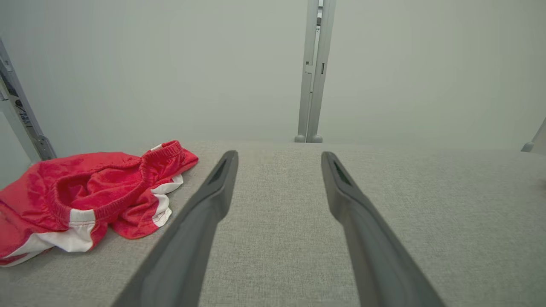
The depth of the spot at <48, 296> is 18.2 cm.
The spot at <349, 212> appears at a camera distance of 7.3 cm.
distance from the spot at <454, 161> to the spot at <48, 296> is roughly 63.1 cm
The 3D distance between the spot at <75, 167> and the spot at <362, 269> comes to 39.5 cm.
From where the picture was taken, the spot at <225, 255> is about 22.2 cm away.
